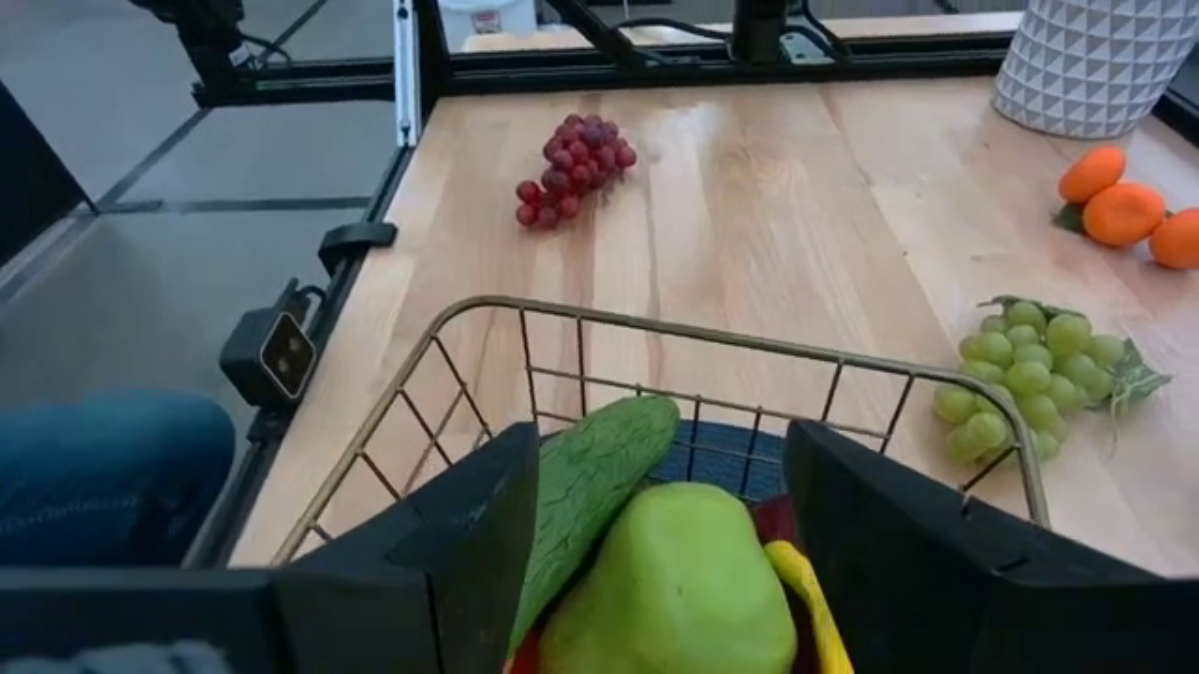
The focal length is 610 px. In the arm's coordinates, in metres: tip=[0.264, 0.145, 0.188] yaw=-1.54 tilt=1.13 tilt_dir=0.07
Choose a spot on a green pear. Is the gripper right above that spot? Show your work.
Green pear: at (675, 581)
Going straight down, the gripper lands at: (666, 619)
Offset right in the picture ≈ 0.003 m
Offset up in the picture ≈ 0.010 m
Picture right, in the arm's axes = (cos(yaw), sin(yaw)) = (cos(-1.54), sin(-1.54)) = (0.031, -1.000)
Picture up, in the arm's axes = (-sin(yaw), cos(yaw)) = (1.000, 0.031)
Move = offset right × picture right + offset up × picture up = 0.003 × (0.031, -1.000) + 0.010 × (1.000, 0.031) = (0.010, -0.003) m
Target = tip + move = (0.264, 0.145) + (0.010, -0.003) = (0.274, 0.142) m
Distance to move = √(0.010² + (-0.003)²) = 0.010 m
Lined up (within 0.02 m)? 0.010 < 0.02, so yes
